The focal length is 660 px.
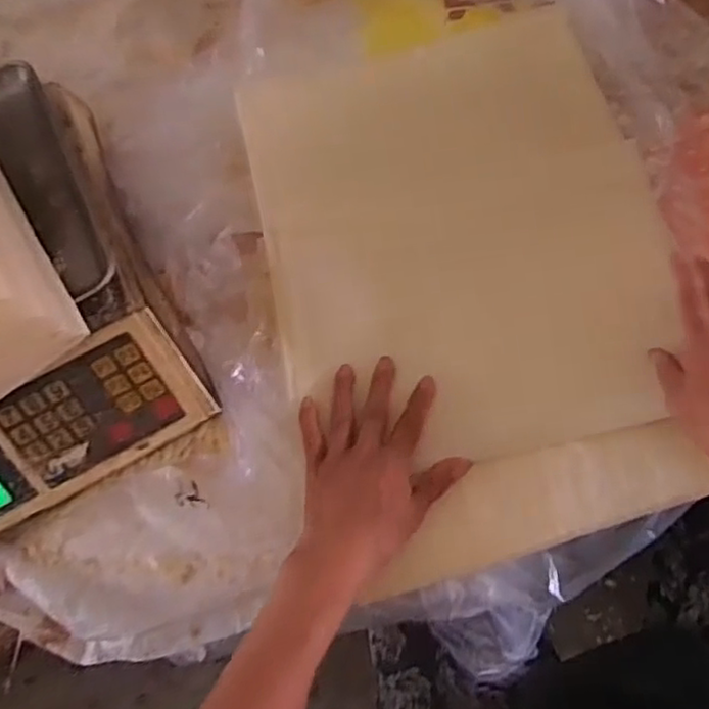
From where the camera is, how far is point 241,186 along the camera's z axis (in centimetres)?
60.3

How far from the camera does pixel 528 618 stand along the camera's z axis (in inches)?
20.73

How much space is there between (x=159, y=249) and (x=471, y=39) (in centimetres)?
35.6

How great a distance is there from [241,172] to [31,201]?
0.162 metres

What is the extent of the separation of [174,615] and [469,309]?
0.315 metres

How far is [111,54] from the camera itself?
2.291ft

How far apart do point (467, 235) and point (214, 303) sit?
0.727 feet

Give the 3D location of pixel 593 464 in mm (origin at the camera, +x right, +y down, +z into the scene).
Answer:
(190, 84, 504)

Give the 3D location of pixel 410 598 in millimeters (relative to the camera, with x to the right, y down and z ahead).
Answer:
(46, 175, 504)

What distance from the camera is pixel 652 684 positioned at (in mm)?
440

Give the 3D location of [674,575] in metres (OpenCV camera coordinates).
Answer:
(0.273, 0.185, 0.541)

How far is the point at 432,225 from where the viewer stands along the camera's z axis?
1.914 ft

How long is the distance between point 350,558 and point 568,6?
1.758 feet

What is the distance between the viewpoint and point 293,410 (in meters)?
0.542

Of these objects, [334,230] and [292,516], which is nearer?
[292,516]

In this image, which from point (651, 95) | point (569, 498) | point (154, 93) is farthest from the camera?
point (154, 93)

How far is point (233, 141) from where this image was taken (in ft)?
2.018

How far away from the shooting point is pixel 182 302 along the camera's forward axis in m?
0.592

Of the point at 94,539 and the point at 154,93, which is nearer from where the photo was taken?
the point at 94,539

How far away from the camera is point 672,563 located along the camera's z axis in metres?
0.543

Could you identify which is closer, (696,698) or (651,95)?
(696,698)

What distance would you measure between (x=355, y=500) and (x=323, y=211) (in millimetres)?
259

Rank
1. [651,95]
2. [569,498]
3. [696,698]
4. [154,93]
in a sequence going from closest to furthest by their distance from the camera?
1. [696,698]
2. [569,498]
3. [651,95]
4. [154,93]
